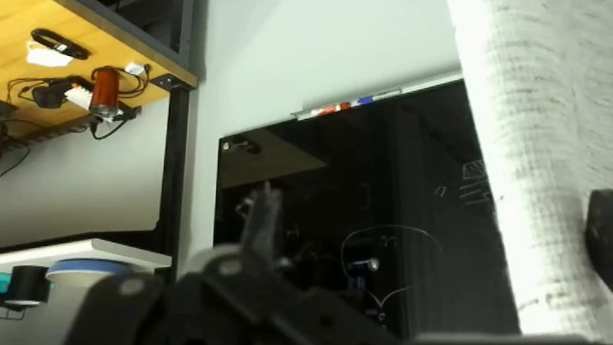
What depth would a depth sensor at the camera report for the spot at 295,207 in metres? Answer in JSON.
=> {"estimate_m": 1.62}
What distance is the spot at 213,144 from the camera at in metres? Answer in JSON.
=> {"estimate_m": 1.90}
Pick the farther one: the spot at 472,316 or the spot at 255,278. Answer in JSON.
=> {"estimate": "spot at 472,316"}
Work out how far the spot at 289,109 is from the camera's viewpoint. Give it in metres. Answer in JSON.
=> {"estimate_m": 1.81}
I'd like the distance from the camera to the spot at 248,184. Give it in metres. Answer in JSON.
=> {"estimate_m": 1.74}
